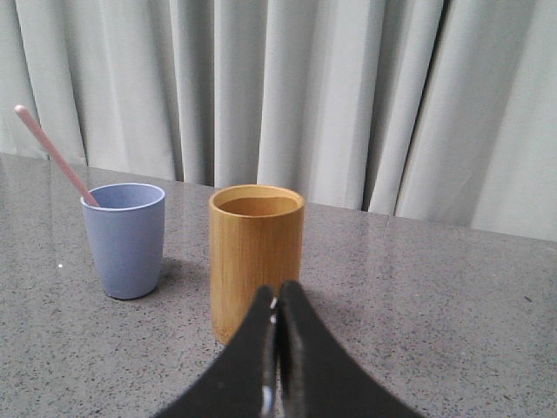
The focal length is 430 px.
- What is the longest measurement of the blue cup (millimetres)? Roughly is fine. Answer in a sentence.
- Measured along its longest side, the blue cup is about 119 mm.
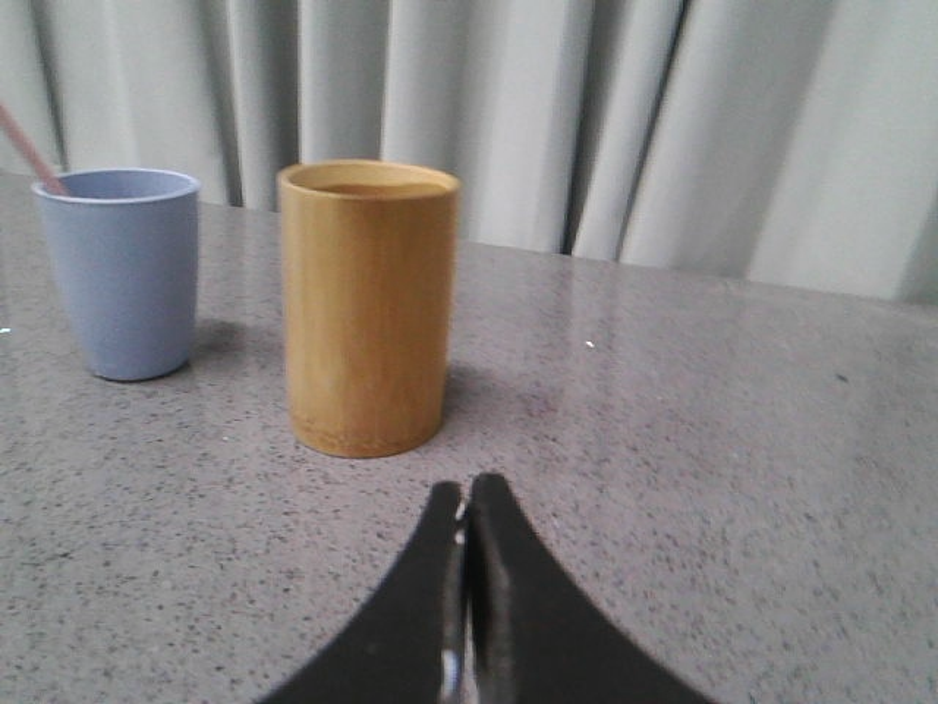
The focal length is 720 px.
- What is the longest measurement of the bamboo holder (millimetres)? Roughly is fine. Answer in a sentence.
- Measured along its longest side, the bamboo holder is about 147 mm.
